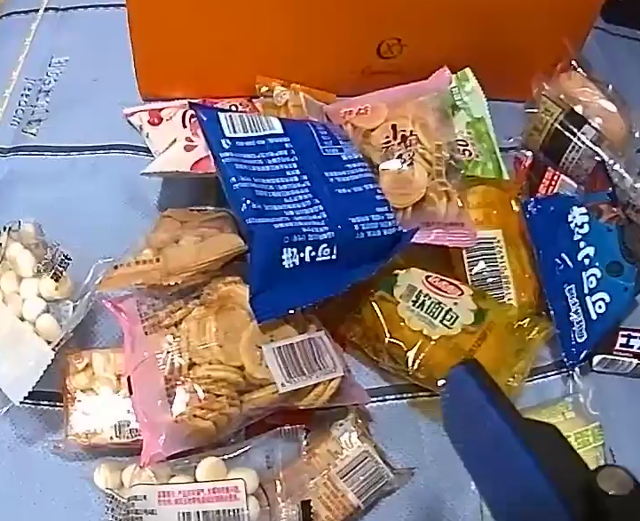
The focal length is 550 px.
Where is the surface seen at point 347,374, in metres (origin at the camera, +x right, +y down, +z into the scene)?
(0.013, 0.050, 0.240)

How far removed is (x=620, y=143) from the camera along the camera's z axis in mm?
331

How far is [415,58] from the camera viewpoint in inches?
13.97

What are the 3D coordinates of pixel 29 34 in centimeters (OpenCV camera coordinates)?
(-23.5, -18.7, 37.6)

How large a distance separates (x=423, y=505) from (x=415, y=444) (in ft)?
0.105

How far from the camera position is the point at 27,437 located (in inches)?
9.23

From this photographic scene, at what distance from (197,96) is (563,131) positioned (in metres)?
0.254

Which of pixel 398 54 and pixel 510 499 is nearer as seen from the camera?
pixel 510 499

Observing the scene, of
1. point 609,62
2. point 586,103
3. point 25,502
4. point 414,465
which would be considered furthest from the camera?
point 609,62

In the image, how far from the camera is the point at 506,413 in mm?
94

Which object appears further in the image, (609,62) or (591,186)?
(609,62)

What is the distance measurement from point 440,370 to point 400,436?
0.158ft

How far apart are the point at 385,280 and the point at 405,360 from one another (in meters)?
0.040

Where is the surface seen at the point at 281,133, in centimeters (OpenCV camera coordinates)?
(-1.8, -6.3, 26.6)

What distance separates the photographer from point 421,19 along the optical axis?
325mm

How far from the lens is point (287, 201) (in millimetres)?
247

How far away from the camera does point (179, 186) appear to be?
32.2 cm

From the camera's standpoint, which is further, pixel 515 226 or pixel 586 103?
pixel 586 103

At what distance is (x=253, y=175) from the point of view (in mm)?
247

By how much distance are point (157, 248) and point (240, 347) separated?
60 millimetres

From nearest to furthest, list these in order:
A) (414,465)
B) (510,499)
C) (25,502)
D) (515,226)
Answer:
(510,499) < (25,502) < (414,465) < (515,226)

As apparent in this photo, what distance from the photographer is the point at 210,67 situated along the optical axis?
0.336 meters

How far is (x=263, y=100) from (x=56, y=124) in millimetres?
144
